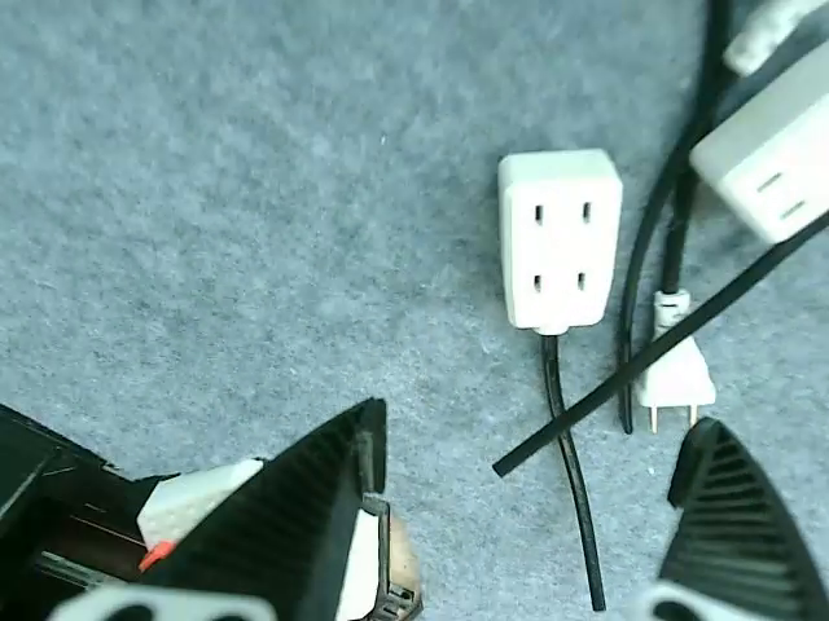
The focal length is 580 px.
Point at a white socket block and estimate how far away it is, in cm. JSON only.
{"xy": [561, 238], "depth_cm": 15.6}
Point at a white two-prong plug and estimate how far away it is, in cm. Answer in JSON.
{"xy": [675, 377], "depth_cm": 18.8}
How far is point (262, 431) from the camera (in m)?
0.230
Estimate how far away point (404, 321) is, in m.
0.198
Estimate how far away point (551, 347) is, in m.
0.196
